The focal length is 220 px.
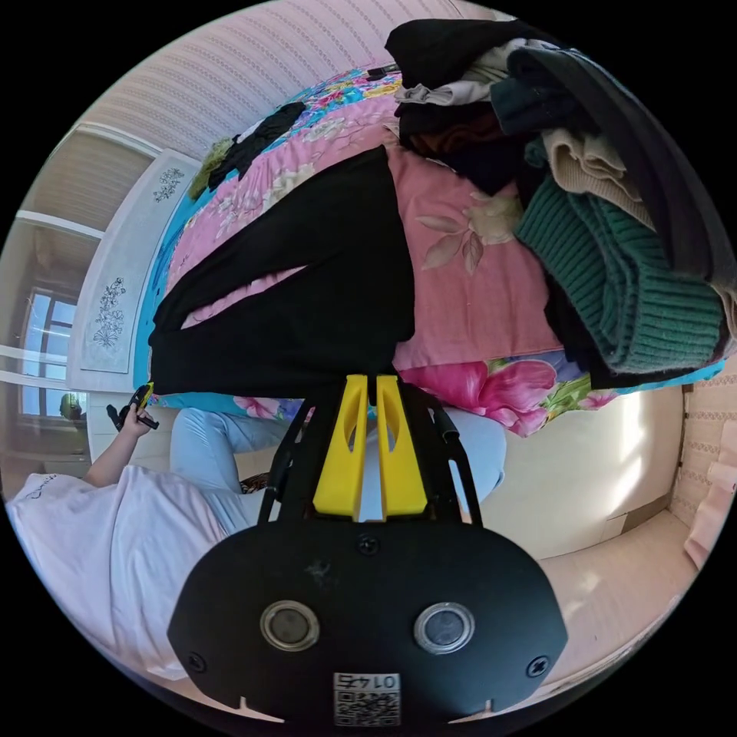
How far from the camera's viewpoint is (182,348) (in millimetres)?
432

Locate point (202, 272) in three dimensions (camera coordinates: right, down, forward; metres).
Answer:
(-0.465, -0.289, 0.450)

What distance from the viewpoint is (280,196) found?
0.368m

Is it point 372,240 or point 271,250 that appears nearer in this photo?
point 372,240

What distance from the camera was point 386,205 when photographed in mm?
241

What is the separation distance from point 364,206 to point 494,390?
0.303m

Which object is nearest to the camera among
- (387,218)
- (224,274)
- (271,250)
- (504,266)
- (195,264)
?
(504,266)

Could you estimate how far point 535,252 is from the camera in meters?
0.167

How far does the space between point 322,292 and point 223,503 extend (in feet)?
1.172

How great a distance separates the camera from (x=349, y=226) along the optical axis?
263mm

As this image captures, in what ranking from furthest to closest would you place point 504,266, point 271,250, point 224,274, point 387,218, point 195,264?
point 195,264
point 224,274
point 271,250
point 387,218
point 504,266

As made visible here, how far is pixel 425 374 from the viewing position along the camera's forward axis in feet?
0.763

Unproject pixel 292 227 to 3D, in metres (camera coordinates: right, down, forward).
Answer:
(-0.135, -0.260, 0.312)

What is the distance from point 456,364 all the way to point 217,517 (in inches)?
14.81

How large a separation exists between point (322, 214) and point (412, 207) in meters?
0.149

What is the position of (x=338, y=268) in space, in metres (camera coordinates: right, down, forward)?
(-0.043, -0.144, 0.266)

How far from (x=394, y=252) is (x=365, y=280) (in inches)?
1.97

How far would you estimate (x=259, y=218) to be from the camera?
0.374m

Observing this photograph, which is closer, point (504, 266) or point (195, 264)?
point (504, 266)

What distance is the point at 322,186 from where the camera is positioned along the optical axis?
29.4 centimetres

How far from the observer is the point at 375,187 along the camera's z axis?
0.249 meters

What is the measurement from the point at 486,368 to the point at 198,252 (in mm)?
862

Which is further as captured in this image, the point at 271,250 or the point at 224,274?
the point at 224,274
